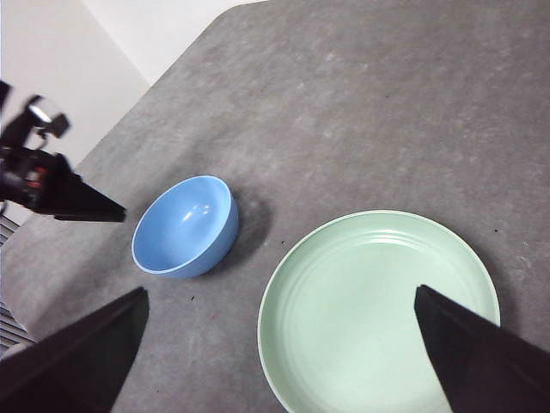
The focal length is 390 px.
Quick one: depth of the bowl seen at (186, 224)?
50.5 centimetres
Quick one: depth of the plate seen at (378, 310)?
34.1 centimetres
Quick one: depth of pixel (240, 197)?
51.3 centimetres
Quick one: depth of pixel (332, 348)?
33.7 centimetres
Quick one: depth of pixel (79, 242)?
61.0 centimetres
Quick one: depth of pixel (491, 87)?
43.9 centimetres
